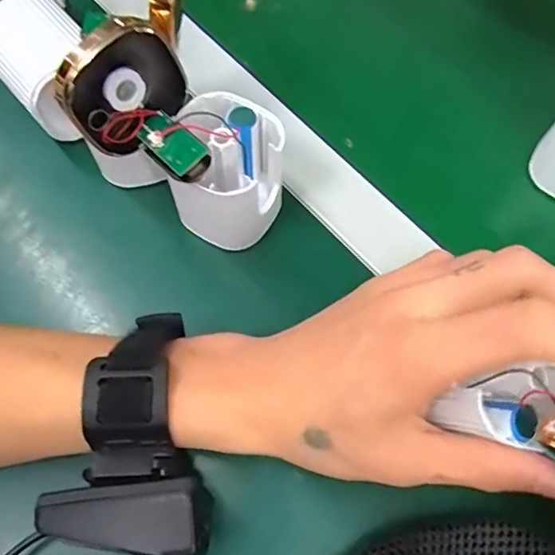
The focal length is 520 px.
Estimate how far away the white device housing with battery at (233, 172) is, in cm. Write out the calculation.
Opposite edges: (226, 91), (226, 250)
Real size ≈ 8.4 cm
Size in the image = 250 - 91 = 159 px
Depth = focal length × real size / size in the image = 520 × 8.4 / 159 = 27.5 cm
